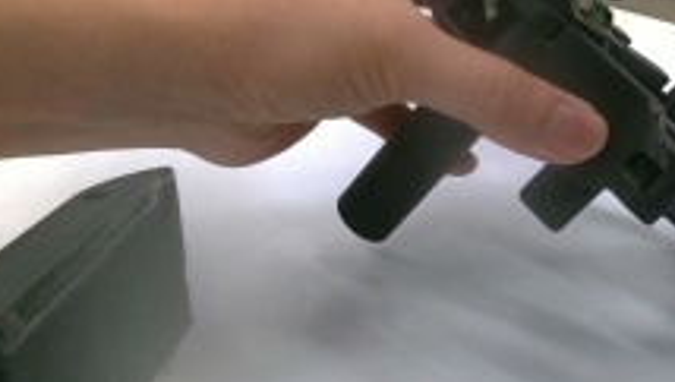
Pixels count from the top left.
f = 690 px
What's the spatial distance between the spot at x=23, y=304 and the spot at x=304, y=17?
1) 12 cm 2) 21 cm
1)
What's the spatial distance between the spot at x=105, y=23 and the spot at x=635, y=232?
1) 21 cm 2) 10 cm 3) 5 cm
1)
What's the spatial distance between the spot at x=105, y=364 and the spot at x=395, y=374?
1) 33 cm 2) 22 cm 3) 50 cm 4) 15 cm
4)
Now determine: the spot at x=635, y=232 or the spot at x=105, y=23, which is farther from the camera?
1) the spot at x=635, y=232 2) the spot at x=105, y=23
1)
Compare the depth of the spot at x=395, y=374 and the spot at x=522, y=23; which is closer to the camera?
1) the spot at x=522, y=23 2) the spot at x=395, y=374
1)
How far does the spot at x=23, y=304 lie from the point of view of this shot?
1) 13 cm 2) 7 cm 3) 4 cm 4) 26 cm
2)
